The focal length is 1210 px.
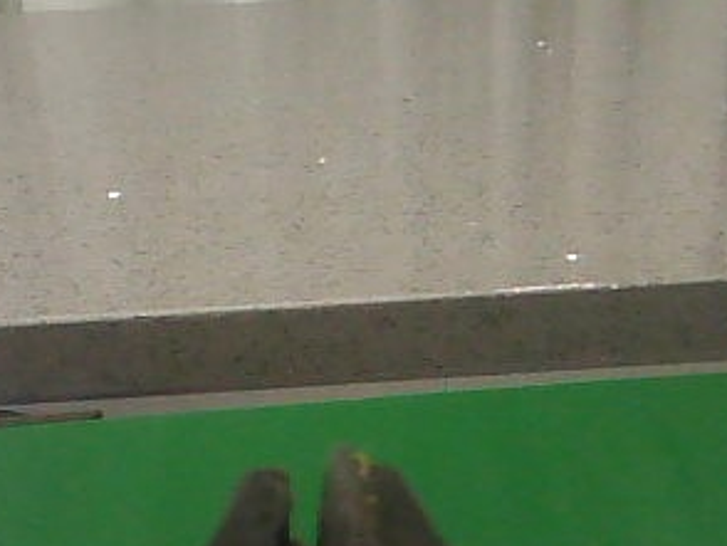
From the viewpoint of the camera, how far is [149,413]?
1.670 feet

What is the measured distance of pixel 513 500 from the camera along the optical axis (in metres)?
0.451

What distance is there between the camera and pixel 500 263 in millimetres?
584

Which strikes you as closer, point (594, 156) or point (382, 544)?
point (382, 544)

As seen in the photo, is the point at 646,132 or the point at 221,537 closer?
the point at 221,537

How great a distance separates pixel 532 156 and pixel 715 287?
0.187 metres

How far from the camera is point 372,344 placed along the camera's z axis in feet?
1.832

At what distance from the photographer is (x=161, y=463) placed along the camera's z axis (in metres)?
0.477

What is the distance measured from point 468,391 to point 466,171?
0.216 metres

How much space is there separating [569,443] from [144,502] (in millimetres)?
168

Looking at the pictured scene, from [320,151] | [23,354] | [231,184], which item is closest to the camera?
[23,354]

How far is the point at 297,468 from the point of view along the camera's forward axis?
1.542 ft

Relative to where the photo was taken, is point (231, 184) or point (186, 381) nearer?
point (186, 381)

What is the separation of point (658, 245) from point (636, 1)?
56.6 cm

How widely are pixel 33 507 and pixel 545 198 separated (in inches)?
12.99

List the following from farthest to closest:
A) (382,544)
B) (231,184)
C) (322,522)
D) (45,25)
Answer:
(45,25) > (231,184) > (322,522) > (382,544)

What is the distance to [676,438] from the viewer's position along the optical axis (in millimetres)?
485

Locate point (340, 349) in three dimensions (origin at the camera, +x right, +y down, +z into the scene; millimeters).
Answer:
(-11, 35, 558)

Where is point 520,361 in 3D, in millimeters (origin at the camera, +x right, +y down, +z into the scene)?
(73, 42, 569)

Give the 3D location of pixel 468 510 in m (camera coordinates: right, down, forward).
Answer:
(0.038, 0.087, 0.445)

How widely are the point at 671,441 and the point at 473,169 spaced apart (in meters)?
0.264

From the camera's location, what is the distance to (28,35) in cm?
104.5

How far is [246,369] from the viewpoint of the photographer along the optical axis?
21.95 inches
